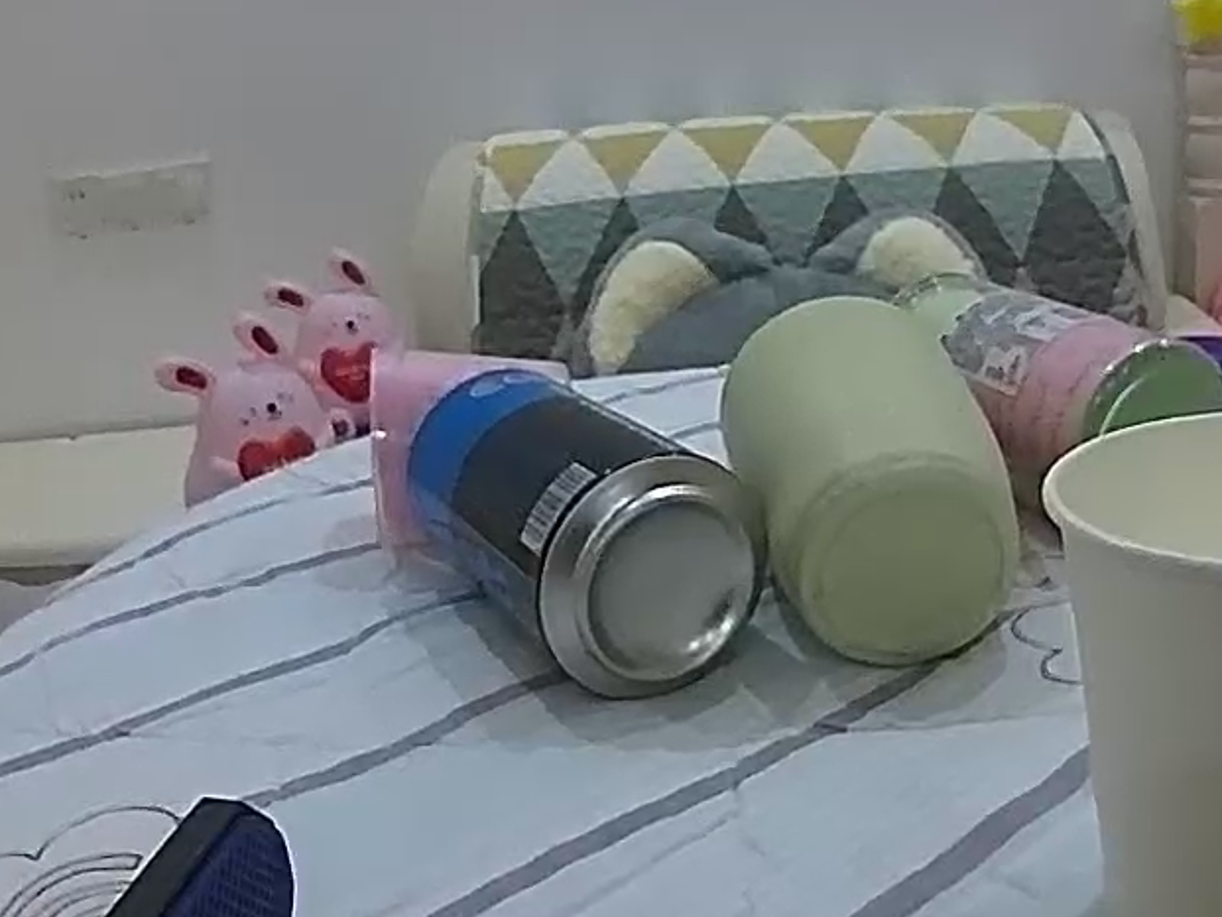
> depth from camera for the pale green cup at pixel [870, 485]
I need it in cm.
Approximately 29.3 centimetres.
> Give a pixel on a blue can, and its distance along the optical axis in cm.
[595, 534], 28.2 centimetres
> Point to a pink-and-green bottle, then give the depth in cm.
[1067, 366], 35.4 centimetres
